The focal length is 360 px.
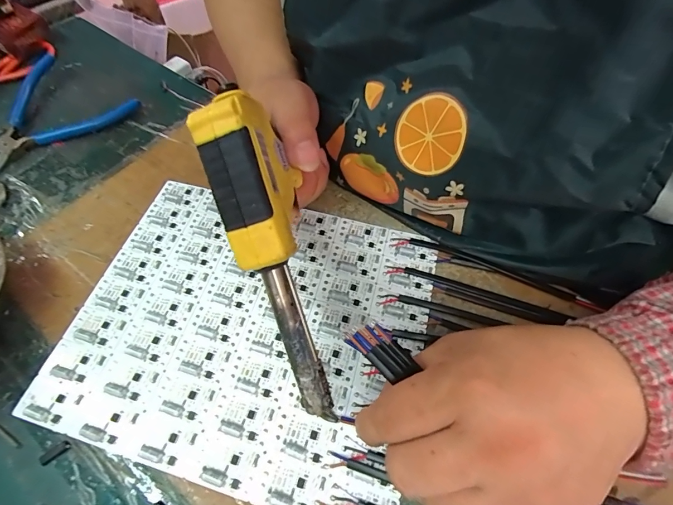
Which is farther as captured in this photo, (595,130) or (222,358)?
(222,358)

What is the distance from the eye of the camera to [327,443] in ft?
0.69

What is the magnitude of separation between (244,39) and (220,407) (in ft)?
0.97

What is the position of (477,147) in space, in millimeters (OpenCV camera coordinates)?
(75, -56, 201)

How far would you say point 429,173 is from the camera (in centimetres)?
22.5

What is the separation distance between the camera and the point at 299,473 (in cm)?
20.0

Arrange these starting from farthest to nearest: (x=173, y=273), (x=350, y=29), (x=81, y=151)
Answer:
1. (x=81, y=151)
2. (x=173, y=273)
3. (x=350, y=29)

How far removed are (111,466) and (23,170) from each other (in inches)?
11.15

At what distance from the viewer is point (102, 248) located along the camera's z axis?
0.896ft

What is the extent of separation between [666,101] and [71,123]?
442 millimetres

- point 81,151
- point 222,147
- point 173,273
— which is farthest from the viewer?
point 81,151

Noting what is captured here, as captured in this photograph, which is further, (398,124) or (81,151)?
(81,151)

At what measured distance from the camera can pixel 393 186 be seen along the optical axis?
0.835 feet

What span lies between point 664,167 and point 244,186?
0.18 m

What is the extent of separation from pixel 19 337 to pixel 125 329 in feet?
0.26

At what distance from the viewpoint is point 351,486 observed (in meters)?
0.20

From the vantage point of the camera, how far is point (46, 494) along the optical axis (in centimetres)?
19.2

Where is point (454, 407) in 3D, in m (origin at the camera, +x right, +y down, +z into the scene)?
(0.048, 0.063, 0.147)

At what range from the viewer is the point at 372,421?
0.555 ft

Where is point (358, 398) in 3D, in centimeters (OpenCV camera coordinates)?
(1.3, 9.3, 22.5)

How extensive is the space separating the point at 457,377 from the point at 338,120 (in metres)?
0.19

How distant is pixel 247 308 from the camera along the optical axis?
0.25 metres

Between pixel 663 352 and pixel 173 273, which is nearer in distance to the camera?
pixel 663 352
